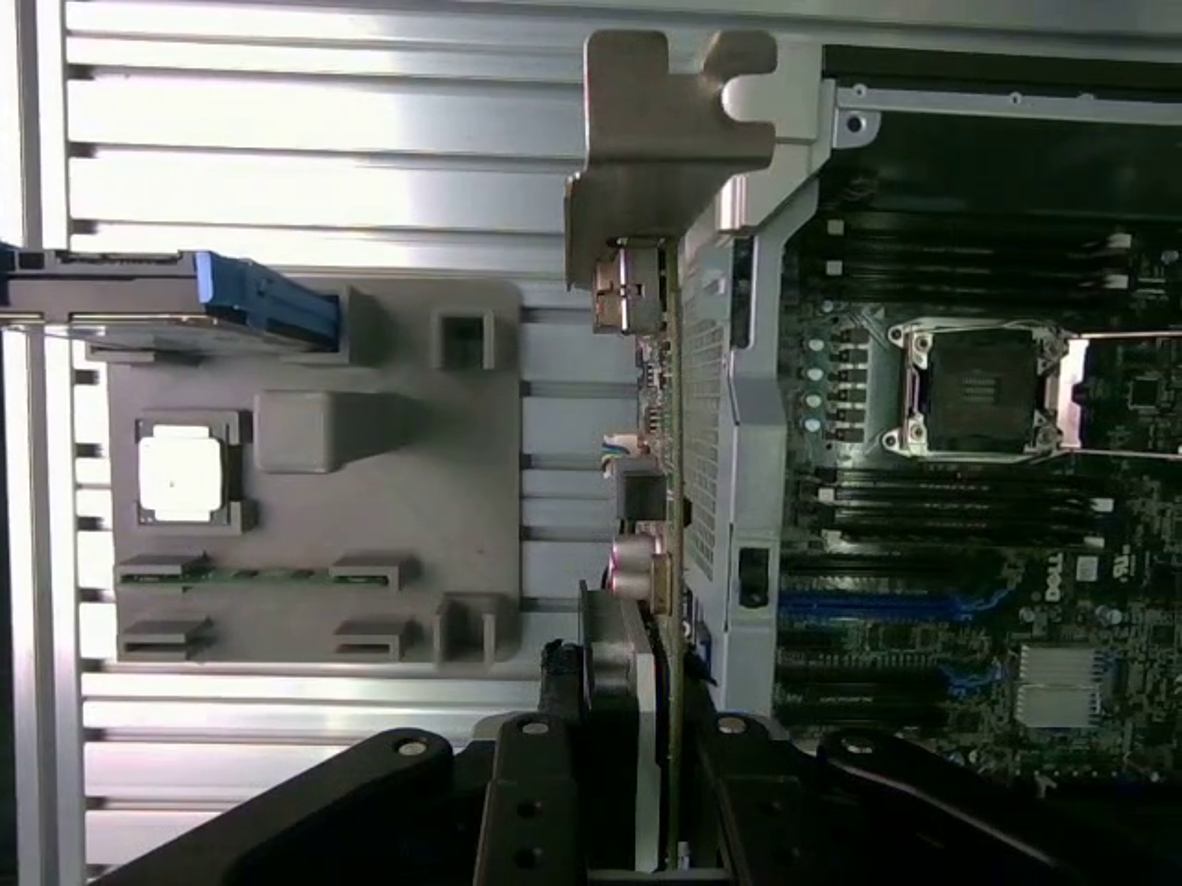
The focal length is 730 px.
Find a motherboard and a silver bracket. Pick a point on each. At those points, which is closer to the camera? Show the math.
Motherboard: at (983, 364), depth ≈ 37.9 cm
Silver bracket: at (667, 146), depth ≈ 10.1 cm
Comparison: 10.1 < 37.9
Answer: silver bracket
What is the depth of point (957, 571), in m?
0.39
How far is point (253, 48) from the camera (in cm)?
38.1
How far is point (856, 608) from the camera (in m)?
0.39
